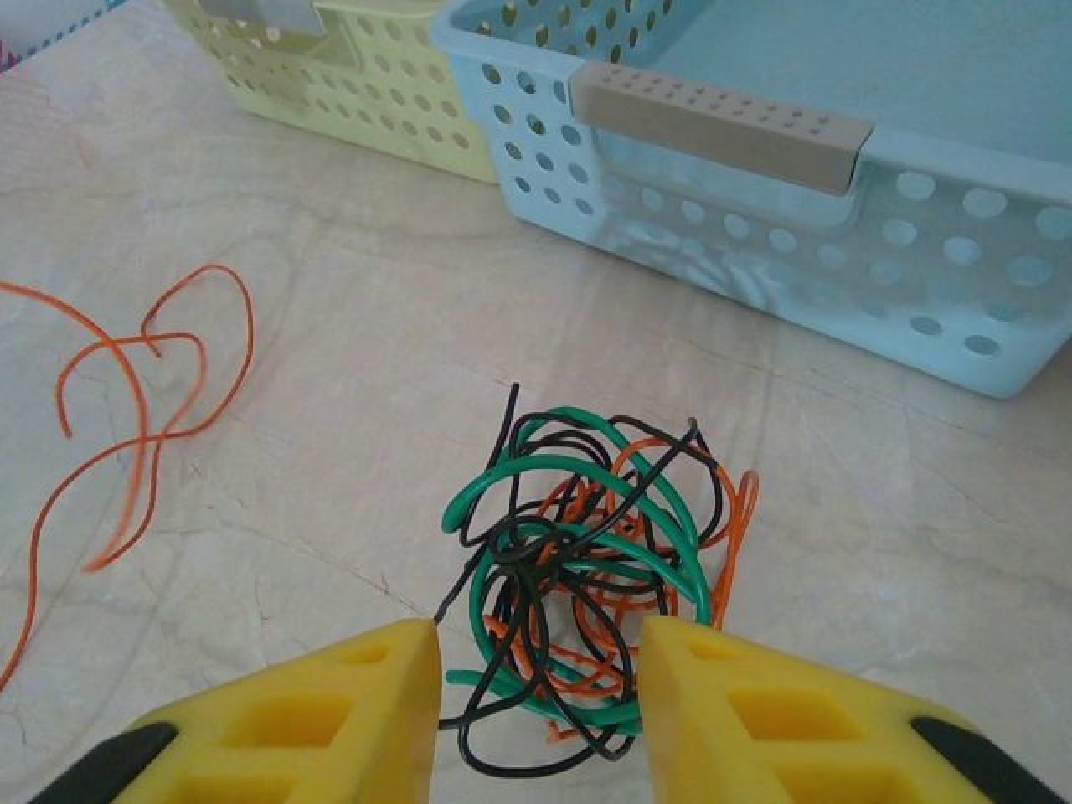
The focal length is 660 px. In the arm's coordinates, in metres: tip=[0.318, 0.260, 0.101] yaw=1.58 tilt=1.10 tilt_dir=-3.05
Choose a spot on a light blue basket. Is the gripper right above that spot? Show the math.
Light blue basket: pixel (932, 263)
Spot straight below the gripper: (581, 727)
Offset right in the image ≈ 0.097 m
Offset up in the image ≈ 0.100 m
Image right, in the arm's axes = (cos(yaw), sin(yaw)) = (cos(1.58), sin(1.58)) = (-0.009, 1.000)
Image up, in the arm's axes = (-sin(yaw), cos(yaw)) = (-1.000, -0.009)
Move = offset right · image right + offset up · image up = 0.097 · (-0.009, 1.000) + 0.100 · (-1.000, -0.009) = (-0.101, 0.096) m
Goal = tip + move = (0.318, 0.260) + (-0.101, 0.096) = (0.217, 0.356) m
Distance to move = √((-0.101)² + 0.096²) = 0.139 m
Lined up (within 0.02 m)? 0.139 ≥ 0.02, so no
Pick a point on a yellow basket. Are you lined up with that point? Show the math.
Yellow basket: pixel (371, 84)
Spot straight below the gripper: (581, 727)
Offset right in the image ≈ -0.076 m
Offset up in the image ≈ 0.249 m
Image right, in the arm's axes = (cos(yaw), sin(yaw)) = (cos(1.58), sin(1.58)) = (-0.009, 1.000)
Image up, in the arm's axes = (-sin(yaw), cos(yaw)) = (-1.000, -0.009)
Move = offset right · image right + offset up · image up = -0.076 · (-0.009, 1.000) + 0.249 · (-1.000, -0.009) = (-0.248, -0.078) m
Goal = tip + move = (0.318, 0.260) + (-0.248, -0.078) = (0.070, 0.182) m
Distance to move = √((-0.248)² + (-0.078)²) = 0.260 m
Lined up (within 0.02 m)? 0.260 ≥ 0.02, so no
